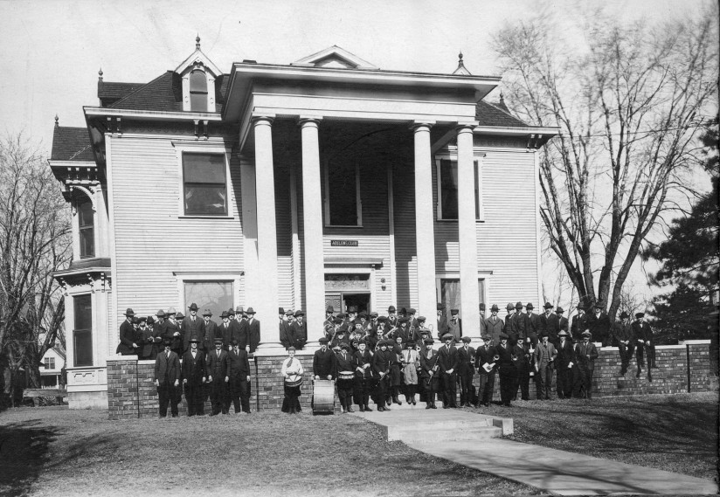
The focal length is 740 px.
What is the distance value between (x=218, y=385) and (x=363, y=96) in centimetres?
791

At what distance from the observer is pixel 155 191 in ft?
69.1

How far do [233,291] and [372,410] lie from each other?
6944 mm

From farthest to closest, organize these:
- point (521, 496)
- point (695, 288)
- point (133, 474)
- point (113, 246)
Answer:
point (695, 288), point (113, 246), point (133, 474), point (521, 496)

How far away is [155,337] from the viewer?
17797 mm

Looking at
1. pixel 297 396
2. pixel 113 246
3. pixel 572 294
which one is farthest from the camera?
pixel 572 294

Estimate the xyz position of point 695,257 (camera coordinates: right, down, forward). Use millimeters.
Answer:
(10859, 282, 23969)

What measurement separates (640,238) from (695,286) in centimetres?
509

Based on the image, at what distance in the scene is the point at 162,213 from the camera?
21.1m

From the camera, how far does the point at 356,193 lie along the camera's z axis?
22.4 m

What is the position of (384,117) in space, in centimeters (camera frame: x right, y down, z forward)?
(61, -332, 1877)

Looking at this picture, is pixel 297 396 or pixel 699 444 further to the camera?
pixel 297 396

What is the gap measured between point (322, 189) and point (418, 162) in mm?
4169

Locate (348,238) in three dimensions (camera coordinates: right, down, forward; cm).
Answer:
(-35, -29, 2228)

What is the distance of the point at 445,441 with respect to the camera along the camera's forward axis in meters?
13.3

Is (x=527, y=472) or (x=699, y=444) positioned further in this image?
(x=699, y=444)

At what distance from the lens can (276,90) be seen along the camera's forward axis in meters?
18.1

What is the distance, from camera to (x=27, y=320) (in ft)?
133

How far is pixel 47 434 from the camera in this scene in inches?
539

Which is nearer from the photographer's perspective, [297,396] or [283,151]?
[297,396]

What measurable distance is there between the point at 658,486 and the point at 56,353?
7983 centimetres

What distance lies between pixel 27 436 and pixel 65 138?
1514 cm

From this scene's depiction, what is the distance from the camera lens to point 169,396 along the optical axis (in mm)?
16359
